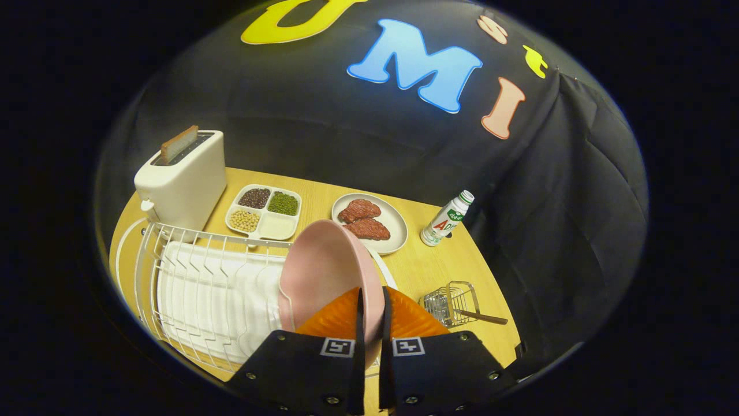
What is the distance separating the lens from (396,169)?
1.959 ft

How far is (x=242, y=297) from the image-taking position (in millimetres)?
215

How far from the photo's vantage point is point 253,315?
0.20m

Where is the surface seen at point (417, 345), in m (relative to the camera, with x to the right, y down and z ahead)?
(0.019, 0.064, 0.062)

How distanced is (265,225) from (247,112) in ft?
1.18

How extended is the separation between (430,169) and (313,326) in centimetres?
63.7

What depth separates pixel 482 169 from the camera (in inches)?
26.11

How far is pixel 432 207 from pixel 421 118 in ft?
1.25

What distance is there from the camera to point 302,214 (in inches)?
16.55

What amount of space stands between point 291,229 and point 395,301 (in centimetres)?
30.9

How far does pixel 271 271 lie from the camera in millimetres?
274

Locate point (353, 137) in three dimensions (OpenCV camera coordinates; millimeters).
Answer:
(-60, -252, 487)

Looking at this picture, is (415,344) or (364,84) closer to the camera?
(415,344)

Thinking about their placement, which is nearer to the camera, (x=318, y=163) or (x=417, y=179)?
(x=318, y=163)

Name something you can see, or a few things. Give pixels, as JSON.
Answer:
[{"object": "dish rack", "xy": [202, 288]}]

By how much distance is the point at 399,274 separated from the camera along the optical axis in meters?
0.40

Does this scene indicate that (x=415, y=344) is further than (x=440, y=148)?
No

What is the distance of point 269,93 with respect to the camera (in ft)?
1.07
